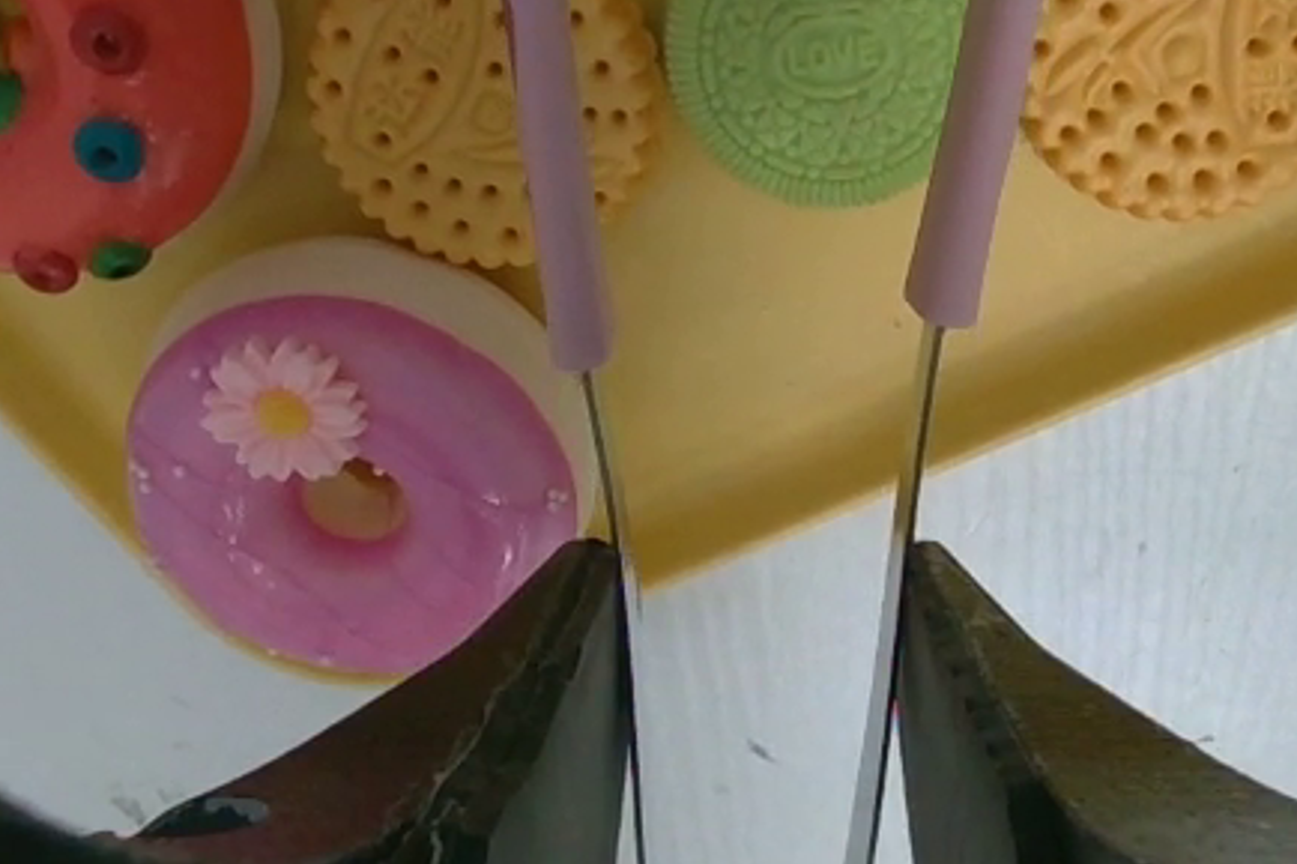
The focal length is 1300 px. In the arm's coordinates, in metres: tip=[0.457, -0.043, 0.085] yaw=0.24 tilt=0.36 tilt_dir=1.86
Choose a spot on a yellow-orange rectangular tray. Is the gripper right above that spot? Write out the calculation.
Yellow-orange rectangular tray: at (748, 399)
Spot straight below the gripper: (779, 332)
Offset right in the image ~ -0.005 m
Offset up in the image ~ -0.012 m
Image right, in the arm's axes = (cos(yaw), sin(yaw)) = (cos(0.24), sin(0.24)) = (0.971, 0.238)
Image up, in the arm's axes = (-sin(yaw), cos(yaw)) = (-0.238, 0.971)
Move = offset right * image right + offset up * image up = -0.005 * (0.971, 0.238) + (-0.012) * (-0.238, 0.971) = (-0.002, -0.013) m
New position = tip + move = (0.457, -0.043) + (-0.002, -0.013) = (0.455, -0.056) m
Distance to move = sqrt((-0.002)**2 + (-0.013)**2) = 0.013 m
Lined up (within 0.02 m)? 0.013 < 0.02, so yes
